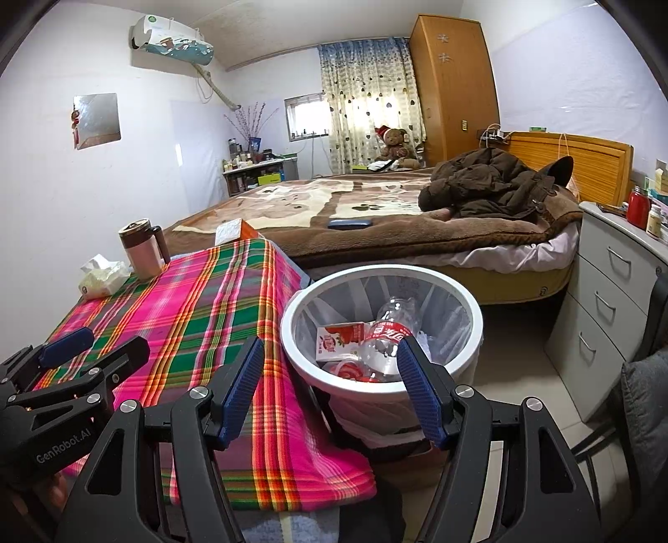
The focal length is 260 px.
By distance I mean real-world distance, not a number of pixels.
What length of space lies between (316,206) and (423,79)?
1887 mm

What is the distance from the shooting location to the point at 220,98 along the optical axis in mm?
2172

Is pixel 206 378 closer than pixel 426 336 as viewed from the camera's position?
Yes

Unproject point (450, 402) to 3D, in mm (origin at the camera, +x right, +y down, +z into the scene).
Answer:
(39, 40, 69)

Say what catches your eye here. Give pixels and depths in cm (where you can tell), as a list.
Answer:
- flat strawberry-print carton [334, 341]: 33.0 cm
- glossy round white wastebasket [382, 378]
- crumpled clear plastic bottle [386, 334]
- bin [292, 330]: 29.9 cm

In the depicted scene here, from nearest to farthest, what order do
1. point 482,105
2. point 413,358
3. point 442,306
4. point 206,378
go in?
point 413,358 → point 206,378 → point 442,306 → point 482,105

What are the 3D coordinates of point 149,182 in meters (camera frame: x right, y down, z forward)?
(-1.307, -0.707, 1.474)

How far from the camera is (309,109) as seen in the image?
7.883ft

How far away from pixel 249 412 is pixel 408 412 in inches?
5.87

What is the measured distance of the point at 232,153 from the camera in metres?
2.522

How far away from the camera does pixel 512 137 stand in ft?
4.031

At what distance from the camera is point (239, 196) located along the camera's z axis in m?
1.568

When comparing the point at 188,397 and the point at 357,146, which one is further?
the point at 357,146

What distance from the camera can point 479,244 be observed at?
62.0cm

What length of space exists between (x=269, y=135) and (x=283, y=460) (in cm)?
303.7

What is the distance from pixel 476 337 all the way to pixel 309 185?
64.69 inches

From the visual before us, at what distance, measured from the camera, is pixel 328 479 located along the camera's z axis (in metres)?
0.169

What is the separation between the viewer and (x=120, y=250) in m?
1.268
